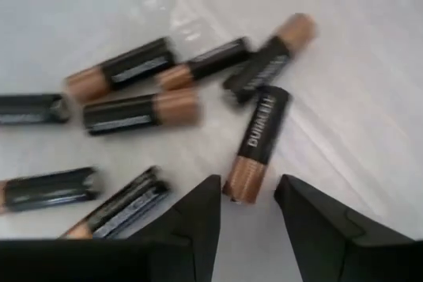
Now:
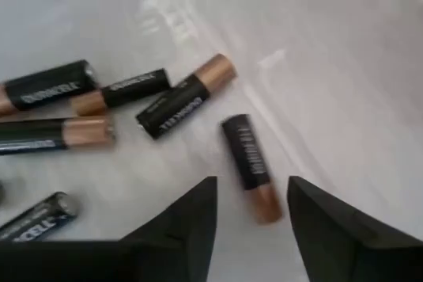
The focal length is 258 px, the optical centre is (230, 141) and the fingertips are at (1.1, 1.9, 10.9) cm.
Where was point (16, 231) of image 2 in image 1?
[122, 203]
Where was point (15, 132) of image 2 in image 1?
[113, 110]
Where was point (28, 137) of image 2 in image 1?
[124, 114]
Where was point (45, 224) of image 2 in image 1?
[149, 194]
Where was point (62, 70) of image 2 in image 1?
[149, 47]
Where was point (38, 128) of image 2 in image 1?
[133, 105]
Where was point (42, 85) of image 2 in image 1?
[131, 63]
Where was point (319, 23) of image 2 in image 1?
out of view
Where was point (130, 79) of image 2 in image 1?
[214, 50]
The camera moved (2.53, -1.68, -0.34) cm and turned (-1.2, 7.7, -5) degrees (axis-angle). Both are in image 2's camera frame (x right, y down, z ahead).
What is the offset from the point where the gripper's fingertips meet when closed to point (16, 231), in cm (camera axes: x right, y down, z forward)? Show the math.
Match in image 1: (122, 203)
Lens distortion: small
With the camera's turn undone = (122, 203) rotated by (1.2, -7.7, 5) degrees = (74, 190)
Shift in x = 74 − 16 = 58 px
Pixels from centre = 74 − 230 = -156 px
Depth = (focal length × move right − pixels from centre × move ahead) / shift = (258 × 2.53 − (-156) × (-0.34)) / 58 = (652.74 − 53.04) / 58 = 599.7 / 58 = 10.3 cm
Right of the camera ≈ -8.7 cm
Down from the camera ≈ 3.7 cm
From the fingertips = (right, down, depth) − fingertips = (-8.7, 3.7, 10.3) − (1.1, 1.9, 10.9) = (-9.8, 1.8, -0.6) cm
If I closed now, would that point be between the fingertips? no
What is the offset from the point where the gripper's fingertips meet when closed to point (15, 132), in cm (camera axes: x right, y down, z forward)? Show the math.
Match in image 1: (113, 110)
Lens distortion: small
With the camera's turn undone = (113, 110) rotated by (1.2, -7.7, 5) degrees = (72, 90)
Shift in x = 72 − 15 = 57 px
Pixels from centre = 72 − 230 = -158 px
Depth = (focal length × move right − pixels from centre × move ahead) / shift = (258 × 2.53 − (-158) × (-0.34)) / 57 = (652.74 − 53.72) / 57 = 599.02 / 57 = 10.5 cm
Right of the camera ≈ -8.9 cm
Down from the camera ≈ -0.3 cm
From the fingertips = (right, down, depth) − fingertips = (-8.9, -0.3, 10.5) − (1.1, 1.9, 10.9) = (-10.0, -2.2, -0.4) cm
If I closed now, would that point be between the fingertips? no
